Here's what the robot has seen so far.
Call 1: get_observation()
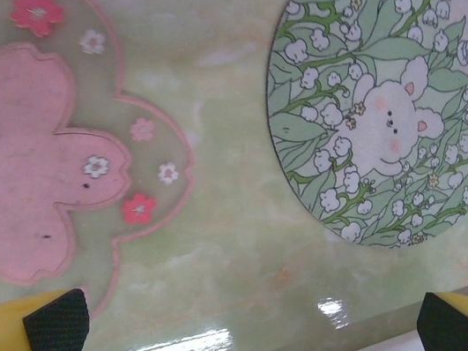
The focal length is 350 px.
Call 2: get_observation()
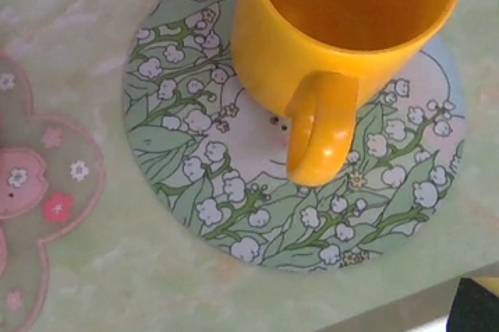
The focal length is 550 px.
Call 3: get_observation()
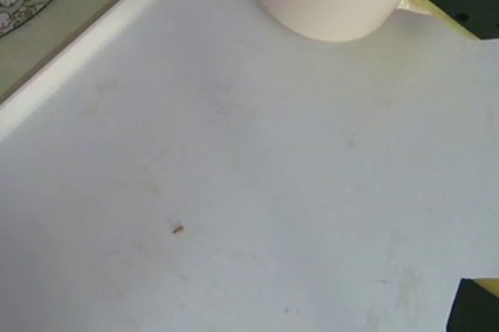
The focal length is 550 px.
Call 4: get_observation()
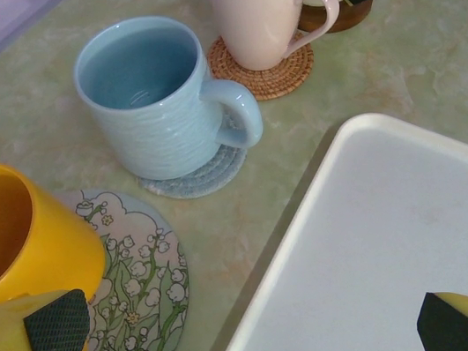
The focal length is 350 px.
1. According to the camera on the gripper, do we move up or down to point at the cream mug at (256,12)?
Aiming the end effector at the cream mug at (256,12) requires, in the camera image, a move up.
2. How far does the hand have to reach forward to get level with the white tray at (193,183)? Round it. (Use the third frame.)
Counting only the direction the gripper points, the white tray at (193,183) is ahead of the jaw tips by 14 centimeters.
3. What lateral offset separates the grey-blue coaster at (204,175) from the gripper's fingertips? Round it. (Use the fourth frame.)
The left/right displacement of the grey-blue coaster at (204,175) relative to the tool tip is 4 centimeters to the left.
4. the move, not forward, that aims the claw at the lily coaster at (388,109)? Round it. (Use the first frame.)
The horizontal and vertical correction to target the lily coaster at (388,109) is 8 centimeters to the right and 1 centimeter up.
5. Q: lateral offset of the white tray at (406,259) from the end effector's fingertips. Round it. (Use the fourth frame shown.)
The left-right offset of the white tray at (406,259) with respect to the end effector is 11 centimeters to the right.
